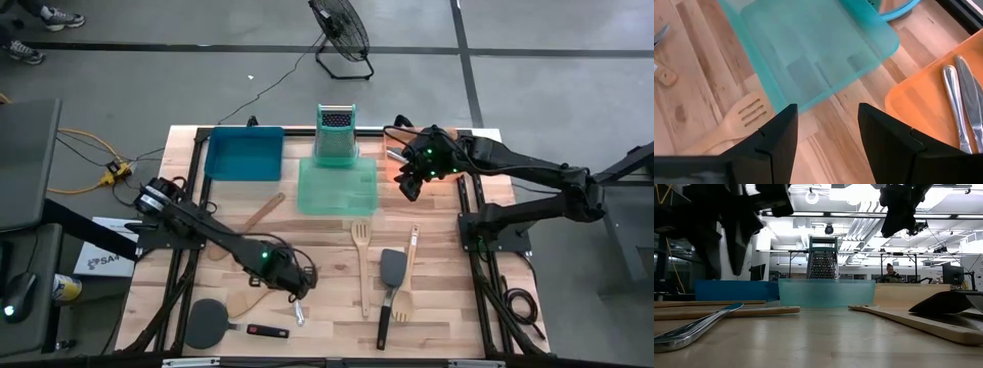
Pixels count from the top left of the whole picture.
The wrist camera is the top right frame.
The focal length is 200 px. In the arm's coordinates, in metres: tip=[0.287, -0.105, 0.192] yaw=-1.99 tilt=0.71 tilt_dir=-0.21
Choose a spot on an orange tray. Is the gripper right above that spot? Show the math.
Orange tray: pixel (920, 97)
Spot straight below the gripper: (843, 132)
Gap right in the image ≈ 0.115 m
Gap up in the image ≈ 0.049 m
Image right, in the arm's axes = (cos(yaw), sin(yaw)) = (cos(-1.99), sin(-1.99)) = (-0.407, -0.913)
Image up, in the arm's axes = (-sin(yaw), cos(yaw)) = (0.913, -0.407)
Move = gap right × image right + gap up × image up = 0.115 × (-0.407, -0.913) + 0.049 × (0.913, -0.407) = (-0.002, -0.125) m
New position = tip + move = (0.287, -0.105) + (-0.002, -0.125) = (0.285, -0.230) m
Distance to move = √((-0.002)² + (-0.125)²) = 0.125 m
Lined up (within 0.02 m)? 0.125 ≥ 0.02, so no
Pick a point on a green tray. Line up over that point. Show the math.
Green tray: pixel (802, 46)
Spot straight below the gripper: (843, 132)
Gap right in the image ≈ -0.064 m
Gap up in the image ≈ 0.146 m
Image right, in the arm's axes = (cos(yaw), sin(yaw)) = (cos(-1.99), sin(-1.99)) = (-0.407, -0.913)
Image up, in the arm's axes = (-sin(yaw), cos(yaw)) = (0.913, -0.407)
Move = gap right × image right + gap up × image up = -0.064 × (-0.407, -0.913) + 0.146 × (0.913, -0.407) = (0.159, -0.001) m
New position = tip + move = (0.287, -0.105) + (0.159, -0.001) = (0.446, -0.106) m
Distance to move = √(0.159² + (-0.001)²) = 0.159 m
Lined up already (within 0.02 m)? 0.159 ≥ 0.02, so no
